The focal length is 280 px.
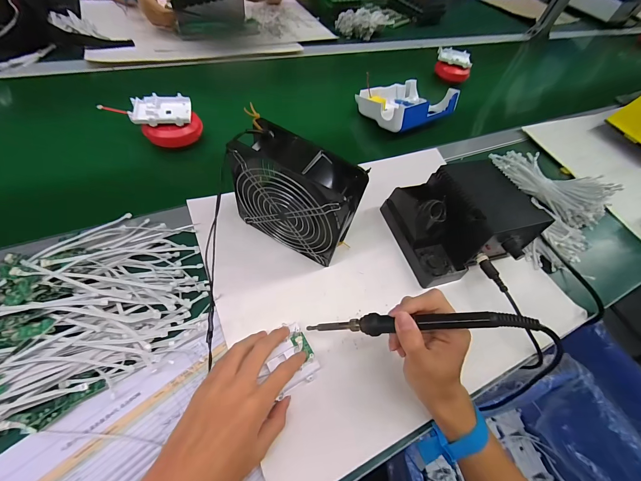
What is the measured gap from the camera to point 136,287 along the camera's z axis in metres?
0.318

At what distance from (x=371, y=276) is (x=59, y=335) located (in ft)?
1.191

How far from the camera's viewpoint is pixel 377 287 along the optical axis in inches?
15.58

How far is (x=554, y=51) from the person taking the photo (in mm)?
1452

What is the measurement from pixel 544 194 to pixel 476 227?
0.235m

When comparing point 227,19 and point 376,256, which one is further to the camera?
point 227,19

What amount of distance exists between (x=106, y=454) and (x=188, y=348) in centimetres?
10.7

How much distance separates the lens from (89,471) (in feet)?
0.826

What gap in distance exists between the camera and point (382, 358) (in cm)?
34.1

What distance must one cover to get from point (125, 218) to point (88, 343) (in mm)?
169

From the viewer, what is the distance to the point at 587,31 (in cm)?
121.0

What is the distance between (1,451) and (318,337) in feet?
0.990

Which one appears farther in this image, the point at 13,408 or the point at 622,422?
the point at 622,422

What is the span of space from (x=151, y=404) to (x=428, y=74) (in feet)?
3.006

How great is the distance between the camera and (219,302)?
1.136 ft

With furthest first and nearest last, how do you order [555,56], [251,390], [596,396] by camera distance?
1. [555,56]
2. [596,396]
3. [251,390]

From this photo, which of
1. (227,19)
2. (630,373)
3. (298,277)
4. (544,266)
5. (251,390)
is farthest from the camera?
(630,373)

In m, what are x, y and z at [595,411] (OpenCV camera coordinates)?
(0.494, 0.305, 0.504)

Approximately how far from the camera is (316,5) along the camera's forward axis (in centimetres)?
83.6

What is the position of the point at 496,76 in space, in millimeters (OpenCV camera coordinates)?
(758, -707, 1212)

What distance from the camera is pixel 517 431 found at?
2.110 feet

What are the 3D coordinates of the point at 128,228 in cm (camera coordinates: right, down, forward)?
(-26.0, -1.6, 38.1)

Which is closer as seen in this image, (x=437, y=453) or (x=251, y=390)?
(x=251, y=390)
